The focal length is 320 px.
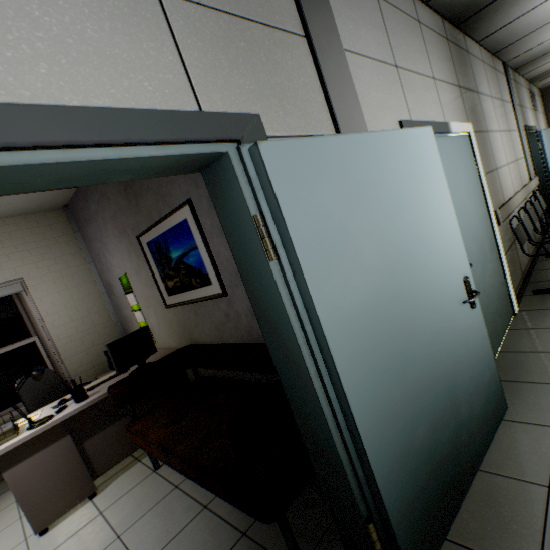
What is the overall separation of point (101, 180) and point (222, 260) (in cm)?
177

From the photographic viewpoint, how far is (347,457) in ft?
4.37

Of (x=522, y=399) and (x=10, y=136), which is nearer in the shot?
(x=10, y=136)

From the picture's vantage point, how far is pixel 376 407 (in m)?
1.34

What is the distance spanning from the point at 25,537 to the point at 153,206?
320cm

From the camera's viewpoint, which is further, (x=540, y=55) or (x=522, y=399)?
(x=540, y=55)

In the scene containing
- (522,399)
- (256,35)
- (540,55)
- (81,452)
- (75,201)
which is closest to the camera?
(256,35)

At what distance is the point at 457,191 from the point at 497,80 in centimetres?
374

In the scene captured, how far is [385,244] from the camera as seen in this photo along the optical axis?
154 centimetres

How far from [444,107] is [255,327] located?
2.68 m

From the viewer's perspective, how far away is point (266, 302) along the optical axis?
1306mm

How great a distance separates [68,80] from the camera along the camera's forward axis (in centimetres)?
88

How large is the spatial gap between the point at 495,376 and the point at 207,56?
2.50 meters

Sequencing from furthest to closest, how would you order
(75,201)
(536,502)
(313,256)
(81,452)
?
(75,201), (81,452), (536,502), (313,256)

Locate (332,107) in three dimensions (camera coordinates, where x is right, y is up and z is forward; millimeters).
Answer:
(294, 842, 1638)

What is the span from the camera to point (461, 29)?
148 inches

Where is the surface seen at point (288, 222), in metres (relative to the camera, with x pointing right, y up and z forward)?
(0.05, 0.19, 1.18)

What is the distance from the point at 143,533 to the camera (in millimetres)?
2386

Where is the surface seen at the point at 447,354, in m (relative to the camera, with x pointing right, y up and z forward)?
(0.99, -0.45, 1.77)

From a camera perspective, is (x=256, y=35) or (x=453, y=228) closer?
(x=256, y=35)

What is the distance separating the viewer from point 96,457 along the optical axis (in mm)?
3176

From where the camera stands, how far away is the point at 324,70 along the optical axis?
1.64 meters

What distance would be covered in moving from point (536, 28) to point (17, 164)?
658 centimetres
